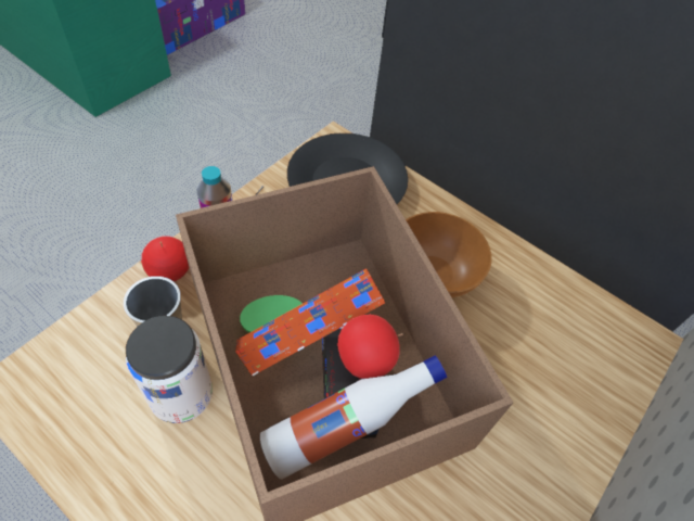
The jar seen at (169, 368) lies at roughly 25.6 inches from the camera.
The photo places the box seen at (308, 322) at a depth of 28.7 inches.
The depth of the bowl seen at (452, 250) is 38.0 inches.
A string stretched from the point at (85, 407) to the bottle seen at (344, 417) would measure 15.0 inches.
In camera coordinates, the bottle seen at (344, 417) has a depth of 25.4 inches.
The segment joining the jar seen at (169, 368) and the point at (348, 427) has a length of 8.6 inches.
